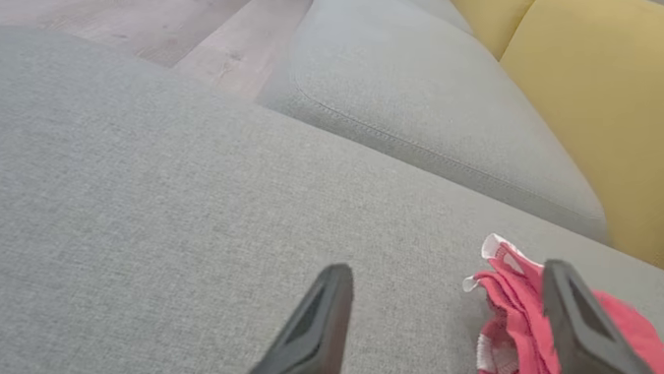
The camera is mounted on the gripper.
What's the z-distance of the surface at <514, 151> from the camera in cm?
70.3 centimetres
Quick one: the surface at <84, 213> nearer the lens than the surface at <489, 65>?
yep
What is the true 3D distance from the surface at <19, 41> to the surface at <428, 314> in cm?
36.6 centimetres
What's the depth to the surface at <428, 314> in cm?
27.3 centimetres
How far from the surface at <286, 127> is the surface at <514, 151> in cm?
40.2 centimetres
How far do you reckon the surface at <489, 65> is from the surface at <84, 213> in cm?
113.9 centimetres
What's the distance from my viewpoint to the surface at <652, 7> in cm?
96.8 centimetres
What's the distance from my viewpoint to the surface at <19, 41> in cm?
41.9 centimetres
